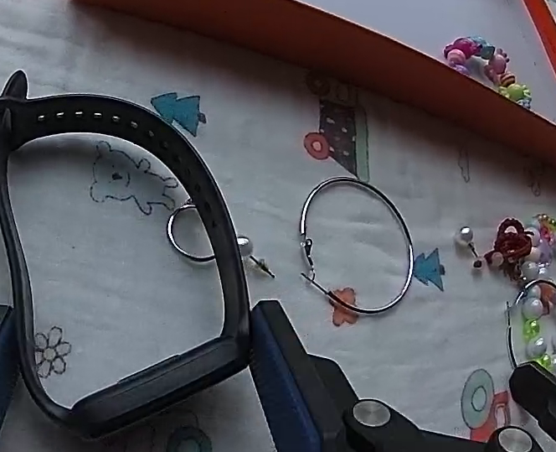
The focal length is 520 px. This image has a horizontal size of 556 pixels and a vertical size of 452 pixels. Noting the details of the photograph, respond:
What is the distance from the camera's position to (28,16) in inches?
5.89

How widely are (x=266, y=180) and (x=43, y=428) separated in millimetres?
103

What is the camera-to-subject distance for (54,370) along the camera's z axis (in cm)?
11.8

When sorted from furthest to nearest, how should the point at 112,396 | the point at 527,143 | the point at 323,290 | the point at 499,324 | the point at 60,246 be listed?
1. the point at 527,143
2. the point at 499,324
3. the point at 323,290
4. the point at 60,246
5. the point at 112,396

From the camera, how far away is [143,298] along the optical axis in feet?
0.449

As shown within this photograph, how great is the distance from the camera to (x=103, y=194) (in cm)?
14.2

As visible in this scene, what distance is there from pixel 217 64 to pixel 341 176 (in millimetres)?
61

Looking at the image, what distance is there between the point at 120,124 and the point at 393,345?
11.6 cm

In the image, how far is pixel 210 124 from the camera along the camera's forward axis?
0.554 feet

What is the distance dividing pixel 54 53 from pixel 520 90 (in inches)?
9.75

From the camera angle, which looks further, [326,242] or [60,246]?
[326,242]

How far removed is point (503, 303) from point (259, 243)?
0.122 metres

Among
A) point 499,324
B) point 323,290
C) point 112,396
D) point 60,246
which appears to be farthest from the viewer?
point 499,324

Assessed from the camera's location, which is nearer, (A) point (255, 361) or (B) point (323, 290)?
(A) point (255, 361)

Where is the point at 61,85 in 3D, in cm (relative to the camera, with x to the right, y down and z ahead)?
(-6.7, -4.4, 14.7)

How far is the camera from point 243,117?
0.177 meters

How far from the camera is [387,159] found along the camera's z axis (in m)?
0.205

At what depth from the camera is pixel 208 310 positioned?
0.145m

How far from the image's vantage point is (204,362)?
4.49 inches

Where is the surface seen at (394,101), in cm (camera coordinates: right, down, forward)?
(5.4, -5.3, 22.1)

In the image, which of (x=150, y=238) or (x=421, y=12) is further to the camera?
(x=421, y=12)

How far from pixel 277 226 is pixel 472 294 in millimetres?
94

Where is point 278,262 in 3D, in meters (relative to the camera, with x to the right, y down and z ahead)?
(0.000, 0.011, 0.162)
